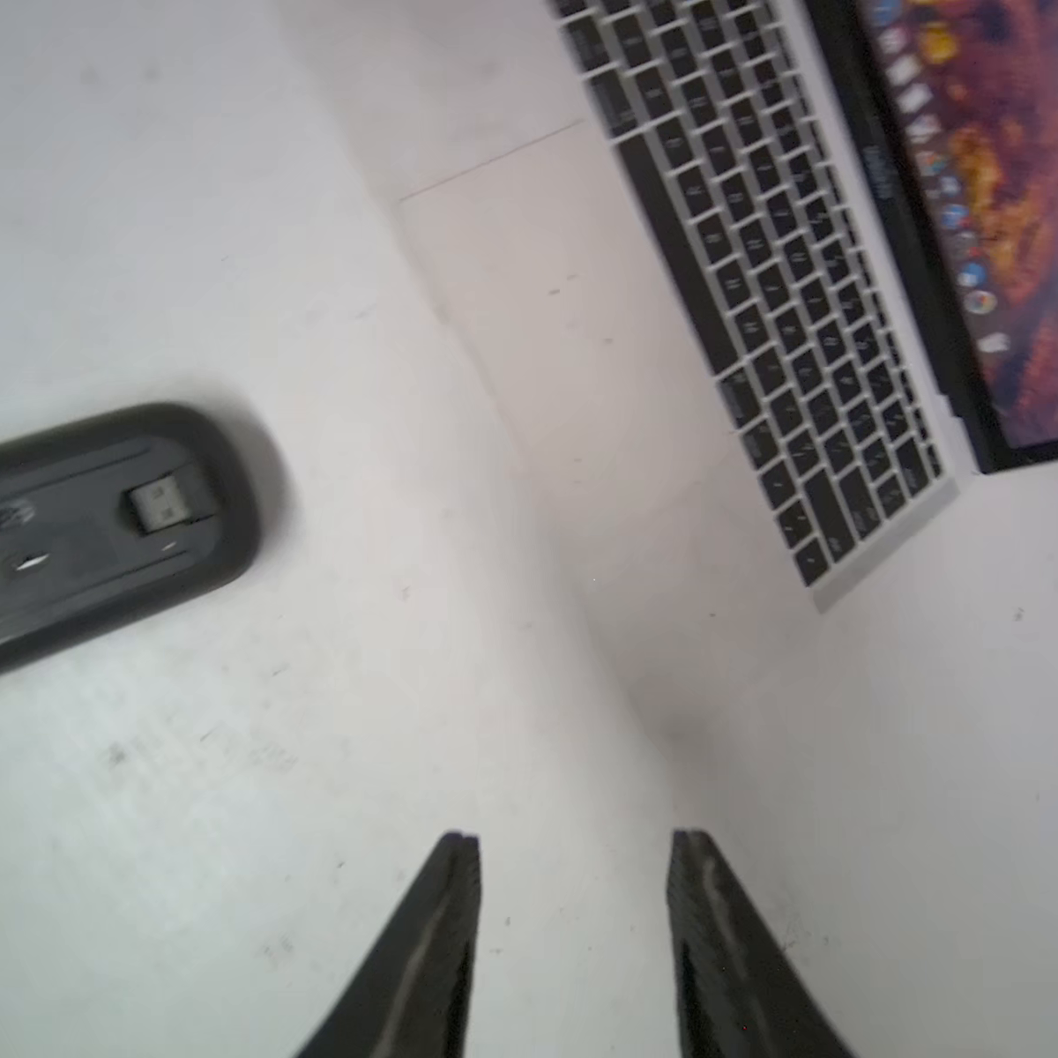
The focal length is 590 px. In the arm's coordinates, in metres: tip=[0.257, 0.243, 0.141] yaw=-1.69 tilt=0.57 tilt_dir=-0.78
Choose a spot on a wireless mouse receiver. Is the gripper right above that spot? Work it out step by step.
Wireless mouse receiver: at (167, 502)
Going straight down, the gripper lands at: (436, 663)
Offset right in the image: about -0.080 m
Offset up in the image: about 0.056 m
Image right, in the arm's axes = (cos(yaw), sin(yaw)) = (cos(-1.69), sin(-1.69)) = (-0.119, -0.993)
Image up, in the arm's axes = (-sin(yaw), cos(yaw)) = (0.993, -0.119)
Move = offset right * image right + offset up * image up = -0.080 * (-0.119, -0.993) + 0.056 * (0.993, -0.119) = (0.065, 0.073) m
Goal = tip + move = (0.257, 0.243) + (0.065, 0.073) = (0.322, 0.316) m
Length of the move = sqrt(0.065^2 + 0.073^2) = 0.098 m
Lined up (within 0.02 m)? 0.098 >= 0.02, so no
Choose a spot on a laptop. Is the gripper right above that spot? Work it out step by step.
Laptop: at (767, 274)
Going straight down, the gripper lands at: (436, 663)
Offset right in the image: about 0.142 m
Offset up in the image: about 0.150 m
Image right, in the arm's axes = (cos(yaw), sin(yaw)) = (cos(-1.69), sin(-1.69)) = (-0.119, -0.993)
Image up, in the arm's axes = (-sin(yaw), cos(yaw)) = (0.993, -0.119)
Move = offset right * image right + offset up * image up = 0.142 * (-0.119, -0.993) + 0.150 * (0.993, -0.119) = (0.132, -0.159) m
Goal = tip + move = (0.257, 0.243) + (0.132, -0.159) = (0.389, 0.084) m
Length of the move = sqrt(0.132^2 + (-0.159)^2) = 0.207 m
Lined up (within 0.02 m)? 0.207 >= 0.02, so no
